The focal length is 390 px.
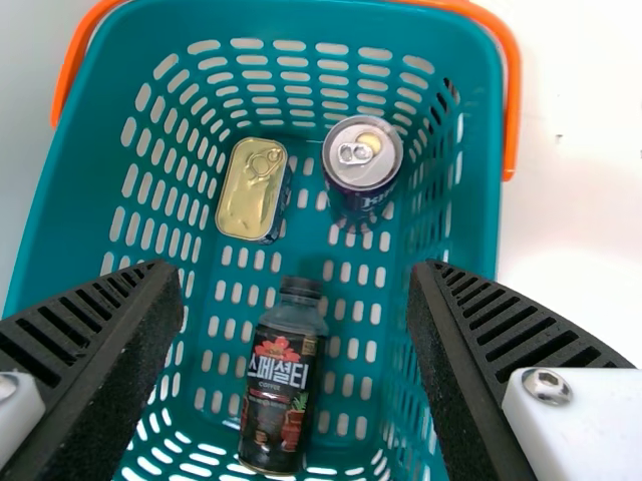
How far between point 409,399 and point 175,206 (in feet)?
0.83

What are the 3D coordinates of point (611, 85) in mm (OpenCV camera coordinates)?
(208, -107, 278)

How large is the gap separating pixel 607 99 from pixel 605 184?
2.51 inches

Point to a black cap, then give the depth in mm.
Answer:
(301, 288), 351 mm

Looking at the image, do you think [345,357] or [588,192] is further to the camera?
[345,357]

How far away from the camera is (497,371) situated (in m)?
0.07

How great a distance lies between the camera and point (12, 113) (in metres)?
0.31

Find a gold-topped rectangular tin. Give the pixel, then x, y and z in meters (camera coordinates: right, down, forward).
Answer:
(246, 189), at (-0.073, -0.043, 0.380)

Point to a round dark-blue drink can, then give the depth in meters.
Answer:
(361,165), 0.267 meters

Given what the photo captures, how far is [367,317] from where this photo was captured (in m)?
0.40

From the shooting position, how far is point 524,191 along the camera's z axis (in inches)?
10.58

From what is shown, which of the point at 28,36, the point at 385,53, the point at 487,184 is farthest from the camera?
the point at 28,36

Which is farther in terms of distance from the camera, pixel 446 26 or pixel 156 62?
pixel 156 62

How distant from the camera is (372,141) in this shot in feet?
0.88

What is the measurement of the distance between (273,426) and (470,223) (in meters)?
0.23

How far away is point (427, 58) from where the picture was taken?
283mm

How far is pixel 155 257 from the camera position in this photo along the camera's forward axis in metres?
0.33

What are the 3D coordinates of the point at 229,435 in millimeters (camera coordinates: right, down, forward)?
(-89, 195, 377)

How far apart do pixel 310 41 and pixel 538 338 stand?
0.935ft

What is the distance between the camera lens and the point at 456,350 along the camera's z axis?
3.25 inches
